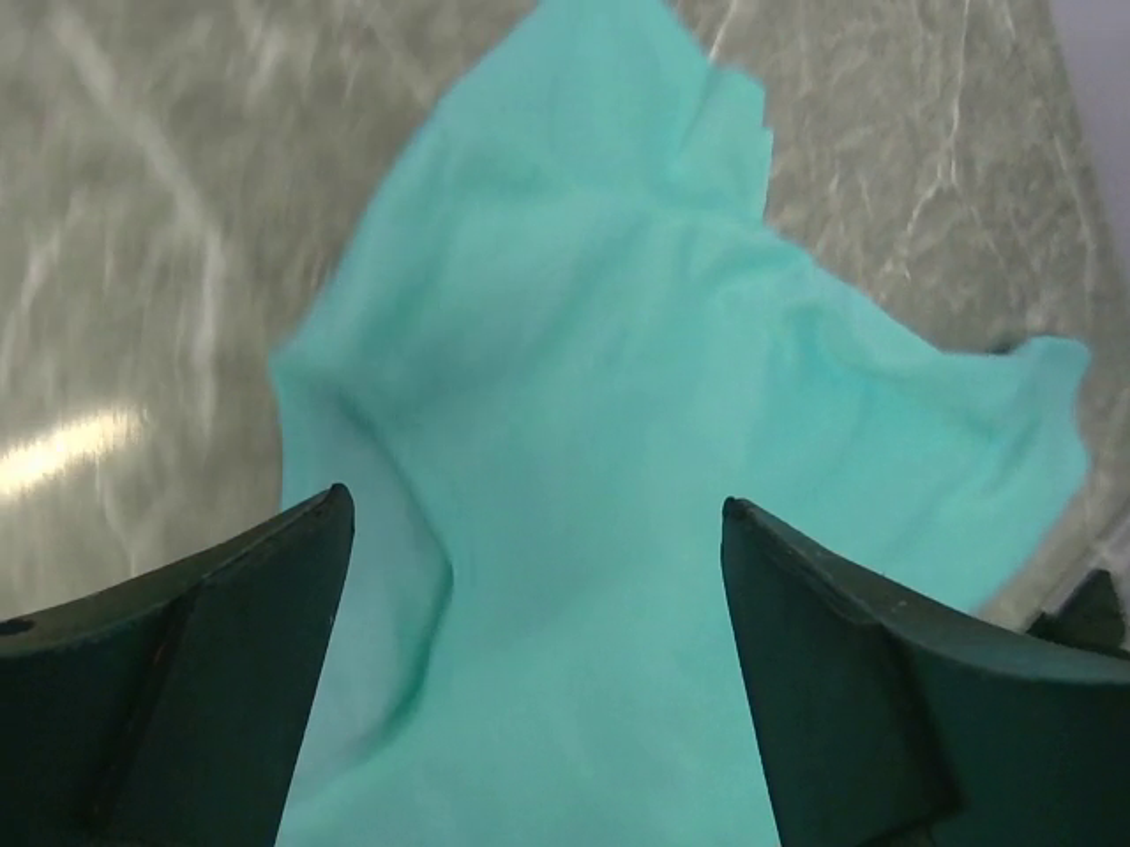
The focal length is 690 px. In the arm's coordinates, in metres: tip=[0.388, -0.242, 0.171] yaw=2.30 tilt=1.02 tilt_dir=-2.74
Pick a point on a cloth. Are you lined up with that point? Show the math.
Cloth: at (567, 344)
Spot straight below the gripper: (375, 489)
Error right in the image ≈ 0.089 m
Error up in the image ≈ 0.068 m
Image right, in the arm's axes = (cos(yaw), sin(yaw)) = (cos(2.30), sin(2.30)) = (-0.666, 0.746)
Image up, in the arm's axes = (-sin(yaw), cos(yaw)) = (-0.746, -0.666)
Move = error right × image right + error up × image up = 0.089 × (-0.666, 0.746) + 0.068 × (-0.746, -0.666) = (-0.110, 0.021) m
Goal = tip + move = (0.388, -0.242) + (-0.110, 0.021) = (0.278, -0.221) m
Length of the move = √((-0.110)² + 0.021²) = 0.112 m
Lined up (within 0.02 m)? 0.112 ≥ 0.02, so no
